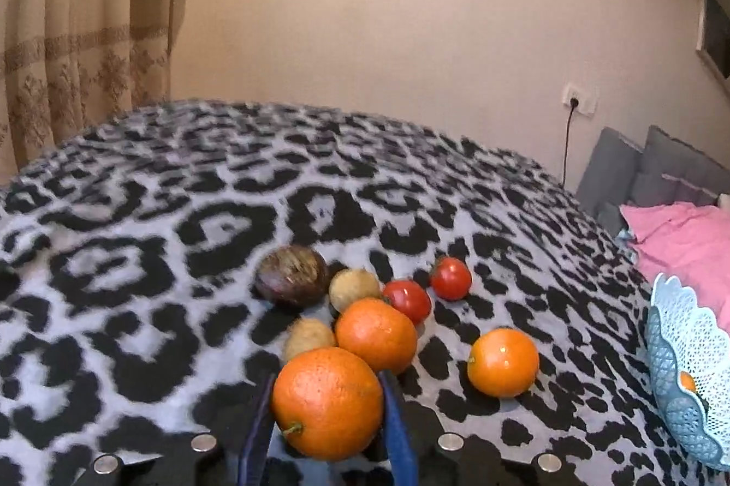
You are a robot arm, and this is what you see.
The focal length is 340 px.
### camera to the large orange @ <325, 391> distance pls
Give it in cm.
It's 9.6 centimetres away.

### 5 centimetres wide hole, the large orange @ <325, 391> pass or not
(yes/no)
Yes

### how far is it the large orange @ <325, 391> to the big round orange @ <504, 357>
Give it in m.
Roughly 0.101 metres in a straight line.

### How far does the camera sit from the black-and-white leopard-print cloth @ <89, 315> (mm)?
154 millimetres or so.

